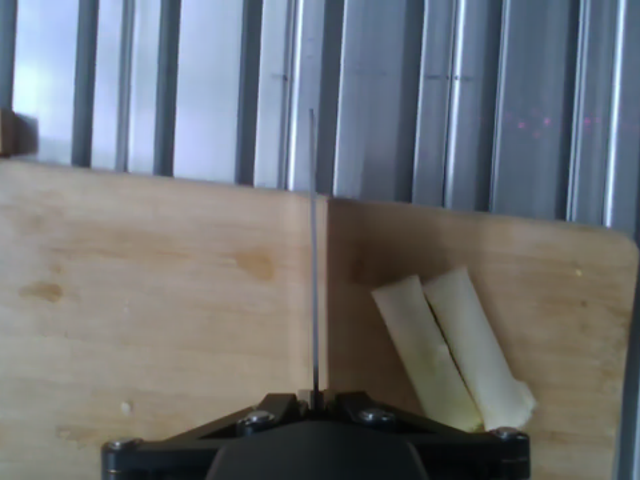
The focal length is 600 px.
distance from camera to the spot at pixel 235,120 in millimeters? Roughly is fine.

~292 mm

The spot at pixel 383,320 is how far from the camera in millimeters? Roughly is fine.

~289 mm

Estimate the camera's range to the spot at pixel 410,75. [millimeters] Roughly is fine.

~292 mm

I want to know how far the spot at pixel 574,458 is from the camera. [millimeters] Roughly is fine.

~289 mm

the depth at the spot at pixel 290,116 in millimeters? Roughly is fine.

~292 mm

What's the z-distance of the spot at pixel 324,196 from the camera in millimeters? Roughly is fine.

~288 mm

